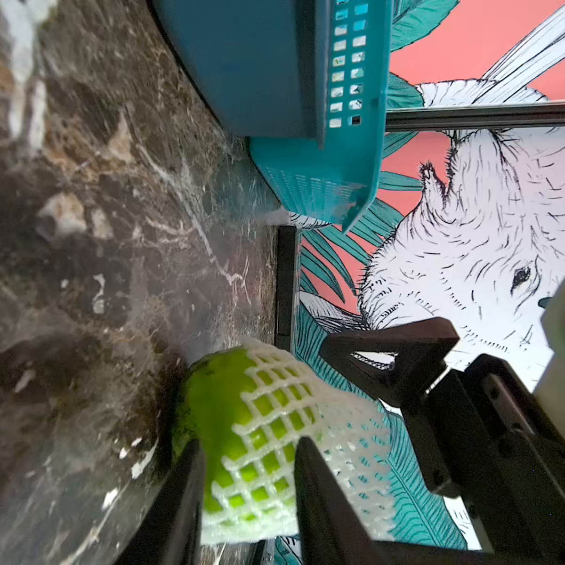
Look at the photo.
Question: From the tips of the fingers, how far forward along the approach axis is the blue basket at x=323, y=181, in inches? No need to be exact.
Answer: About 8 inches.

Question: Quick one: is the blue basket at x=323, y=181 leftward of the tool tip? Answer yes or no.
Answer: No

